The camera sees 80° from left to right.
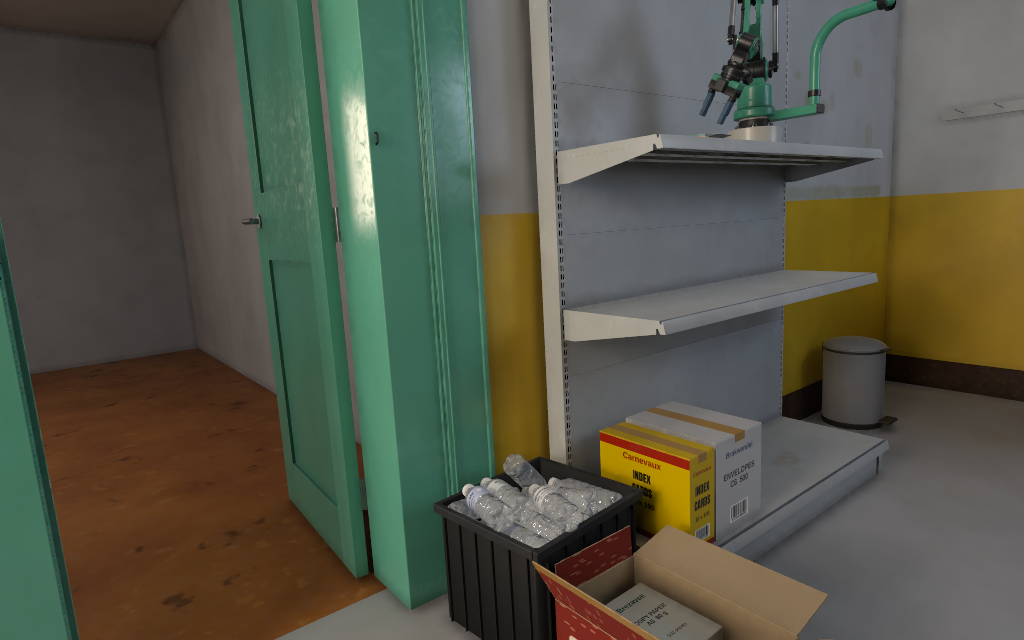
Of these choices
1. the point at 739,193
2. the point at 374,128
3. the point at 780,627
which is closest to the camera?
the point at 780,627

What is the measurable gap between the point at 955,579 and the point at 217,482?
2.519 meters

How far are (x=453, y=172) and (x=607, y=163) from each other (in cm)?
38.1

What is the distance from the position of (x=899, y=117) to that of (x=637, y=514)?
9.001 ft

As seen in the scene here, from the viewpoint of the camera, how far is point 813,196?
2.708 meters

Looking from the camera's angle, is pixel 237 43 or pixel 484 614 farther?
pixel 237 43

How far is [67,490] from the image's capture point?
2.471 meters

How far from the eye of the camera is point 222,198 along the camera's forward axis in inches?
161.85

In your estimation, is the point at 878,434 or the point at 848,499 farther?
the point at 878,434

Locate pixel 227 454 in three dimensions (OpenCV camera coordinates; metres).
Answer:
(-1.305, 0.617, 2.779)

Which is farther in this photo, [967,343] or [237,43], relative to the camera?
[967,343]

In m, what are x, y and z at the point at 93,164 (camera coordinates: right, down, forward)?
(-3.379, -1.255, 4.892)

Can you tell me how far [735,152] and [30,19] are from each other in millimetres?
5169

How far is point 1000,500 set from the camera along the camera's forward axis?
1978mm

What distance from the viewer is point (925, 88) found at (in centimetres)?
303.5

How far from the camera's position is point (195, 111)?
4.350m

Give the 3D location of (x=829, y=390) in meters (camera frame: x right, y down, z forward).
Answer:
(1.423, 0.316, 2.716)

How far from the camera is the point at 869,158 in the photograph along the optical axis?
2107 mm

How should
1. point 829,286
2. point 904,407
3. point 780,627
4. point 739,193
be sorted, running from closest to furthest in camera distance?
point 780,627, point 829,286, point 739,193, point 904,407

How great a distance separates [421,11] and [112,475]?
2.367 metres

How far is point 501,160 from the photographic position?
5.334ft

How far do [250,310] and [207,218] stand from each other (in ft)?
3.475

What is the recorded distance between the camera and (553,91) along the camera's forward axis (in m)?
1.588
